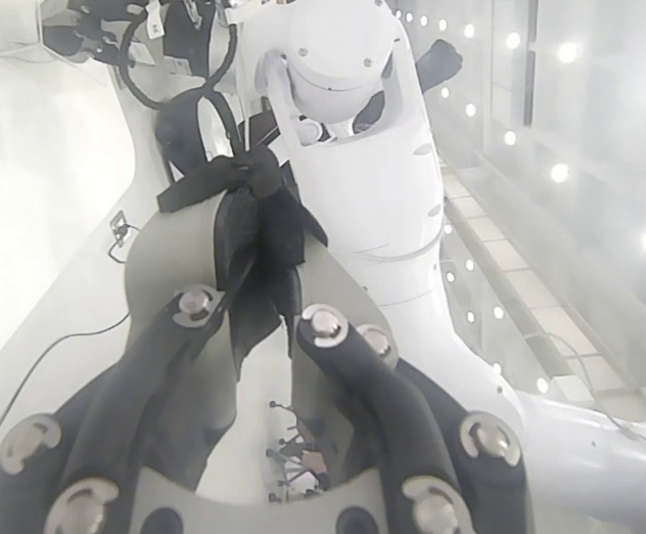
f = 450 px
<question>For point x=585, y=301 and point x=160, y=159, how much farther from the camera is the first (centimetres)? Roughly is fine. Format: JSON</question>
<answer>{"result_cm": 387}</answer>
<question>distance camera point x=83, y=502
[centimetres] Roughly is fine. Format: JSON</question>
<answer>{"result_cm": 6}</answer>
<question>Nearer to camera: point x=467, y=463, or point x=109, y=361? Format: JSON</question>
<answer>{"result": "point x=467, y=463"}</answer>
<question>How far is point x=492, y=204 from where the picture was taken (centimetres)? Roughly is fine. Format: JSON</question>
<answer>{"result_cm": 704}</answer>
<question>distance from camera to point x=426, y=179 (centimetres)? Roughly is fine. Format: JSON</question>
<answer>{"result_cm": 35}</answer>
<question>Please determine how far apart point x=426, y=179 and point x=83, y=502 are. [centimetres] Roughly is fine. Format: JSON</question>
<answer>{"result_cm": 32}</answer>
